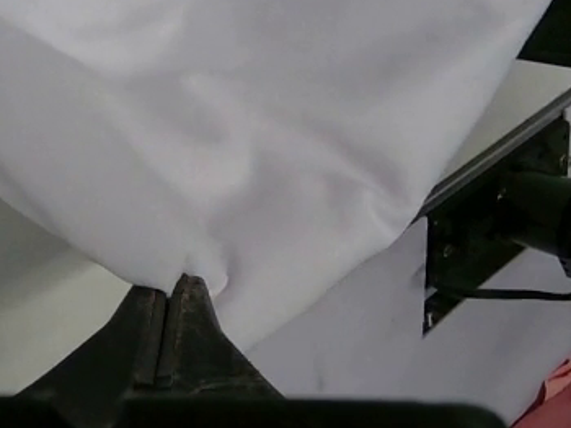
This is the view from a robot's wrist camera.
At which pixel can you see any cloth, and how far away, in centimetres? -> 177,64, 22 cm
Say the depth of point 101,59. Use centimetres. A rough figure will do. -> About 22 cm
